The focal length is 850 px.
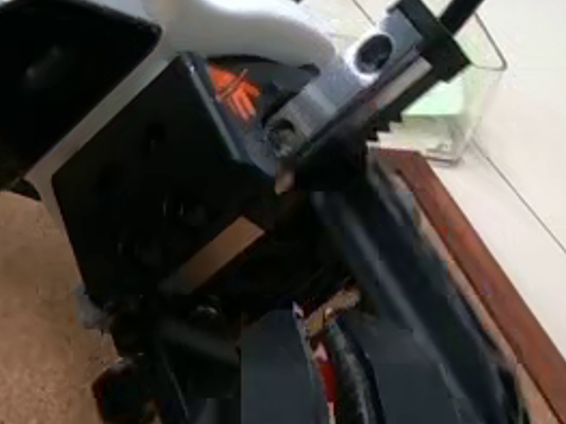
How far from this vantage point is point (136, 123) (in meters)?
0.132

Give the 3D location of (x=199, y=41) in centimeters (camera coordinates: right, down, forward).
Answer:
(-1.3, -2.6, 13.4)

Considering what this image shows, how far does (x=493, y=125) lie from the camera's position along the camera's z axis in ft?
1.573

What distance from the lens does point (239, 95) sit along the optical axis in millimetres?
139

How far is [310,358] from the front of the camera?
3.18 inches

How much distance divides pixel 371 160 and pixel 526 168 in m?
0.324

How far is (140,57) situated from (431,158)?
0.318 meters

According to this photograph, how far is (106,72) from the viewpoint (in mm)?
122

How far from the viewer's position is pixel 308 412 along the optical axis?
2.87 inches

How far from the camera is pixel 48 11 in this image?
98 mm

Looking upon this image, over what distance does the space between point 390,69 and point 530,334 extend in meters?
0.198

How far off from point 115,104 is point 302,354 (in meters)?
0.064

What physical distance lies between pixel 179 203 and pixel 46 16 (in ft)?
0.139

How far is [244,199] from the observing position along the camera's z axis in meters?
0.131

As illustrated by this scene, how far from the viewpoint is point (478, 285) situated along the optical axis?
326mm

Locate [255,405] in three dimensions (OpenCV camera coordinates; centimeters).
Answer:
(-0.3, 1.7, 7.4)

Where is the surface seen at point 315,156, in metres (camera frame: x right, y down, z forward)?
(0.005, -0.009, 0.138)

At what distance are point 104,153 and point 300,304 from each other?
0.046m
